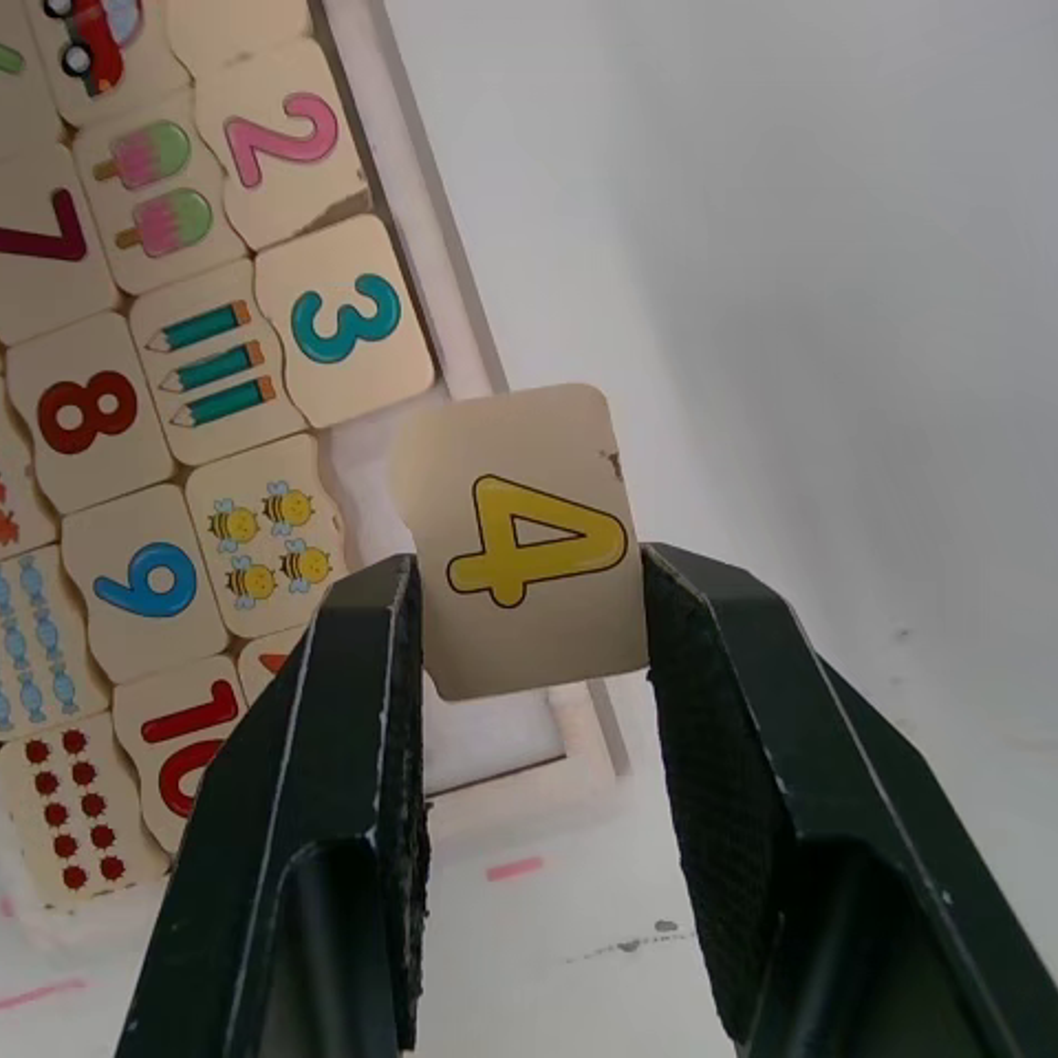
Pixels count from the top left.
I need the width of the tile near (x=333, y=287). 2.6 cm
How far into the scene is the red car near (x=93, y=38), counting from the camera? 16.7 cm
